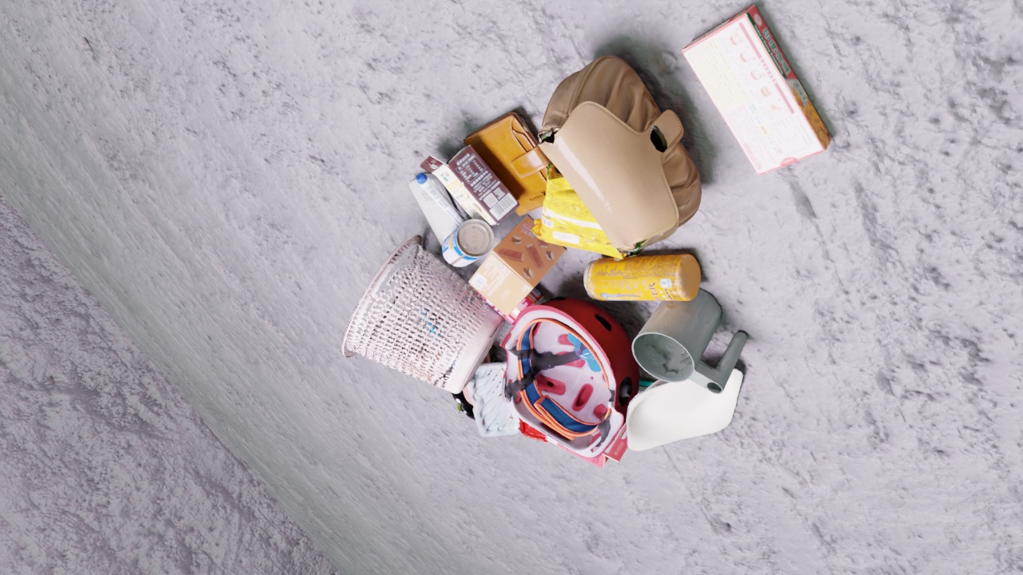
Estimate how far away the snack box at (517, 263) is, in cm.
104.5
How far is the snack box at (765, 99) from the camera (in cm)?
72.7
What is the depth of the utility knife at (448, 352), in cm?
127.9
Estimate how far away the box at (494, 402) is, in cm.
128.9
